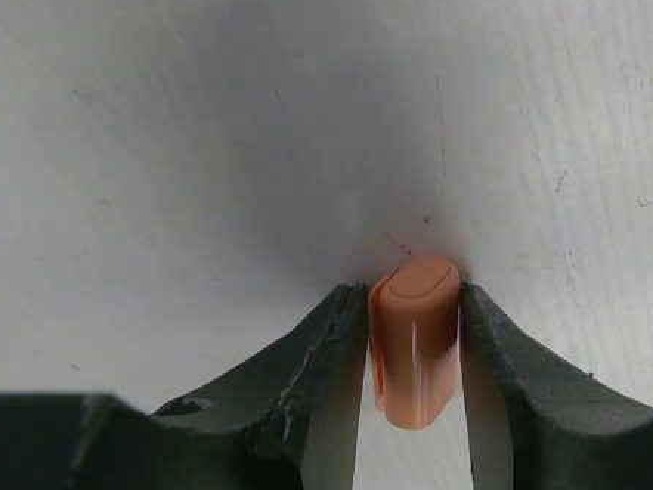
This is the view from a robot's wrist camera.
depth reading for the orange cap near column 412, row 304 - 13 centimeters
